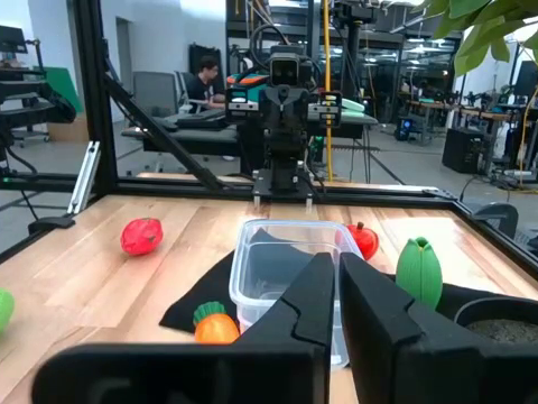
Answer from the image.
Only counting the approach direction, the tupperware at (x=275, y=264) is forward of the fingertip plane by 29cm.
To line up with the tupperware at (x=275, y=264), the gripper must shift left.
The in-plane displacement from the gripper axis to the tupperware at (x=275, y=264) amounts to 5cm to the left and 17cm down.
